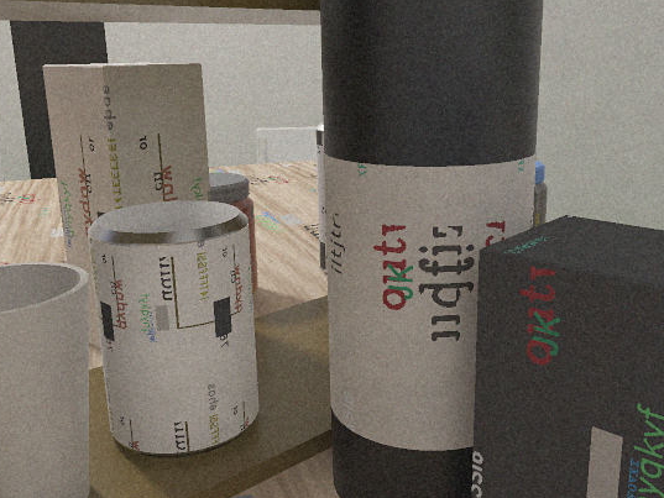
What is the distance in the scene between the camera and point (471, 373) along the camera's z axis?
272 mm

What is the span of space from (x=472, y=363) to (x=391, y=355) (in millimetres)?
32

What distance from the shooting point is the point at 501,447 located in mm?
253

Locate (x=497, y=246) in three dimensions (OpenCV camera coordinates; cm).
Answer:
(5.8, -0.1, 24.2)

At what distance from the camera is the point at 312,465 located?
0.343 meters

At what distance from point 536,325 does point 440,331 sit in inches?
1.71

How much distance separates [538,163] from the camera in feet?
1.972

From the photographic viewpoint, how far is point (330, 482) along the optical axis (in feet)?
1.079

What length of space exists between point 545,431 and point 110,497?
0.617ft

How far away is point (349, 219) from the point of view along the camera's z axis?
0.270 meters

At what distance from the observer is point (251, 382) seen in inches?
13.79

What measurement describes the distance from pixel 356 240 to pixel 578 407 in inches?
3.93

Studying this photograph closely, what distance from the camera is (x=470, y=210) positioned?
0.253 metres

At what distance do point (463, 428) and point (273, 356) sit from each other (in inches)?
7.27

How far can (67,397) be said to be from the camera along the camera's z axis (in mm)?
280

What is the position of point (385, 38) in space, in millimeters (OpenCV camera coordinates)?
(19, -73, 240)

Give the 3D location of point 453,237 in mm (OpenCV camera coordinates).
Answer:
(45, -4, 255)
